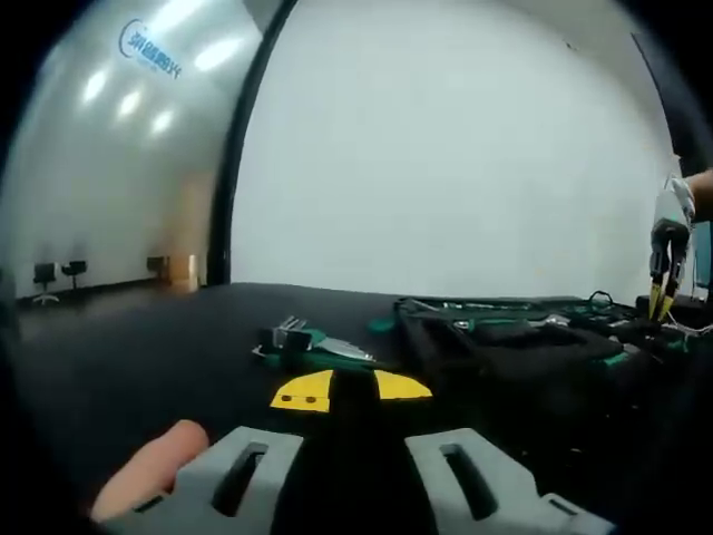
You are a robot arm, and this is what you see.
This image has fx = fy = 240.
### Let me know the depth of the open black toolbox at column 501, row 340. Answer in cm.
19 cm

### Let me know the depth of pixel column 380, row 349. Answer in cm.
24 cm

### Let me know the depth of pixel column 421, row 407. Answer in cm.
8 cm

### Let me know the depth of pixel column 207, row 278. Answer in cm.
61 cm

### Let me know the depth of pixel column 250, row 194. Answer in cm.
64 cm

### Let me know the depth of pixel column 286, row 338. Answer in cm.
19 cm

